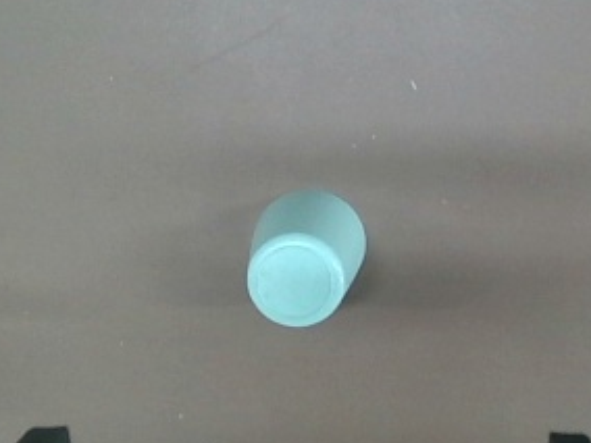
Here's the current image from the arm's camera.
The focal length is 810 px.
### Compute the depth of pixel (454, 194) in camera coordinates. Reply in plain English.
I'd estimate 528 mm.

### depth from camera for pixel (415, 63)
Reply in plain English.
It's roughly 510 mm from the lens.

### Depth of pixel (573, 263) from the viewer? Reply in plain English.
530 mm or so.

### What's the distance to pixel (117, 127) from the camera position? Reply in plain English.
Approximately 543 mm.

